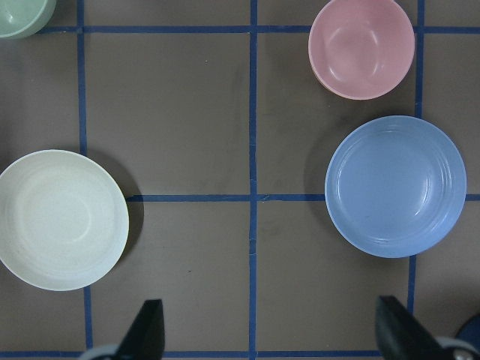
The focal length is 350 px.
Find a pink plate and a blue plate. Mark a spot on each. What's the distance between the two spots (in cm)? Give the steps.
Pink plate: pixel (362, 39), depth ≈ 48.7 cm
Blue plate: pixel (395, 181), depth ≈ 50.8 cm
Gap across the image ≈ 20.7 cm
Depth gap = 50.8 − 48.7 = 2.1 cm
Distance = √(gap across the image² + depth gap²) = √(20.7² + 2.1²) = 20.8 cm
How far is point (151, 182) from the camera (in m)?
0.510
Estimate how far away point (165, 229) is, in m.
0.515
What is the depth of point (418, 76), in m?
0.500
